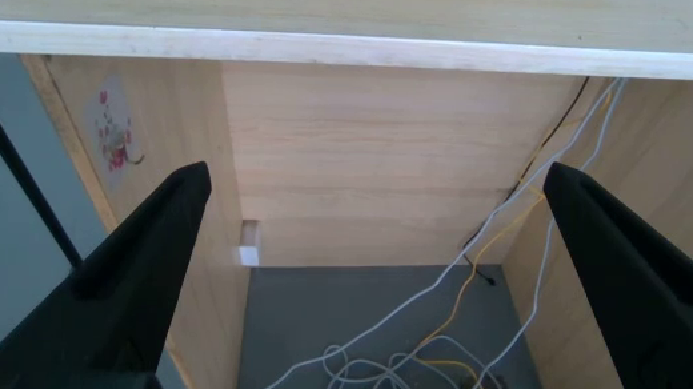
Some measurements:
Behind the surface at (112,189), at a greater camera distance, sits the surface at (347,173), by 25.6 inches.
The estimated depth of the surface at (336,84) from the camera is 32.8 inches.
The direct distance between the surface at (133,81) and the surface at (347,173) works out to 25.1 inches.
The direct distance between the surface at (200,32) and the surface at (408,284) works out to 43.0 inches.
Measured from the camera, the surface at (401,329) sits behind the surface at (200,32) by 36.5 inches.
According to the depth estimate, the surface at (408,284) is 48.4 inches from the camera.
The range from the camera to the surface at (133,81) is 15.7 inches.
